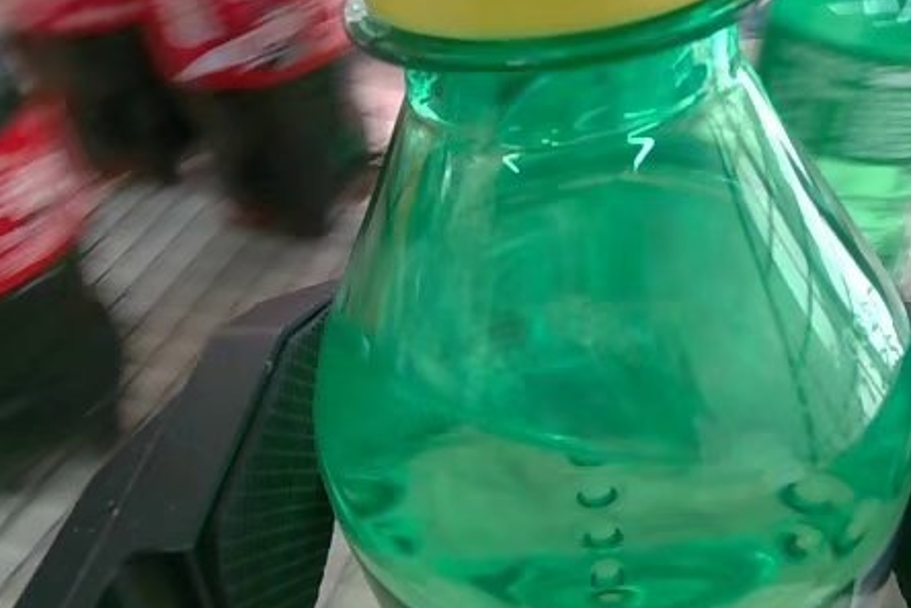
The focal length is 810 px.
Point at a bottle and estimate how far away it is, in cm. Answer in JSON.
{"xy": [610, 557], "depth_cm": 6.5}
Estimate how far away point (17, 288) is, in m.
0.185
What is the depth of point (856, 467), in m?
0.066
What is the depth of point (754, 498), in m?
0.064
